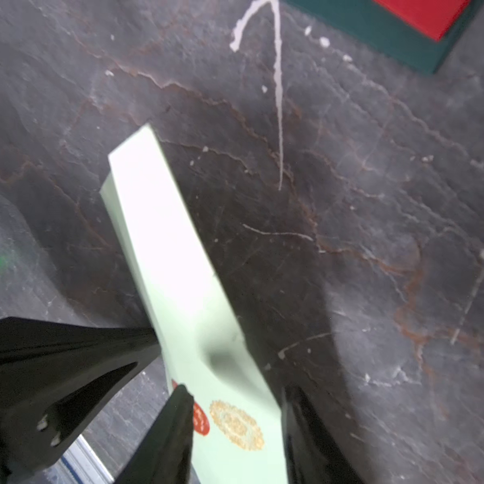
**Question:** Tell me how to nudge the arm so it's aiming right at the green envelope @ (363, 19). Use centimeters.
**Answer:** The move is 3.8 cm right and 10.9 cm up.

**Question:** How far off is the green envelope @ (363, 19) from whoever took this picture, in centimeters?
**Answer:** The camera is 8.6 cm from the green envelope @ (363, 19).

